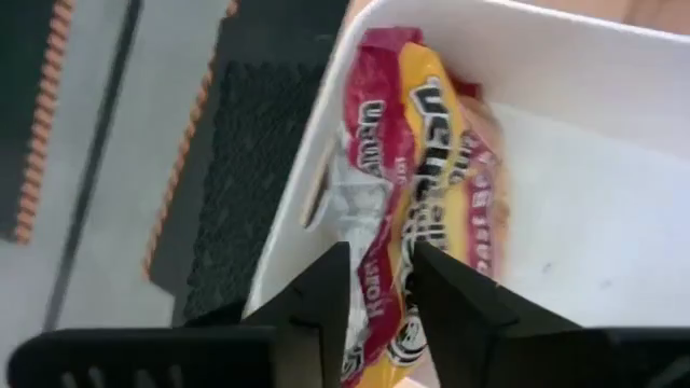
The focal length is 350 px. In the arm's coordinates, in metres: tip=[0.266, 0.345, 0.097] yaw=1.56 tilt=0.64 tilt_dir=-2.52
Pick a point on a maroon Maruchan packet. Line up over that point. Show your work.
Maroon Maruchan packet: at (431, 183)
Going straight down, the gripper lands at: (381, 257)
Error right in the image ≈ 0.017 m
Error up in the image ≈ 0.022 m
Image right, in the arm's axes = (cos(yaw), sin(yaw)) = (cos(1.56), sin(1.56)) = (0.011, 1.000)
Image up, in the arm's axes = (-sin(yaw), cos(yaw)) = (-1.000, 0.011)
Move = error right × image right + error up × image up = 0.017 × (0.011, 1.000) + 0.022 × (-1.000, 0.011) = (-0.022, 0.017) m
Goal = tip + move = (0.266, 0.345) + (-0.022, 0.017) = (0.244, 0.362) m
Length of the move = √((-0.022)² + 0.017²) = 0.028 m
Lined up to begin with (within 0.02 m)? 0.028 ≥ 0.02, so no
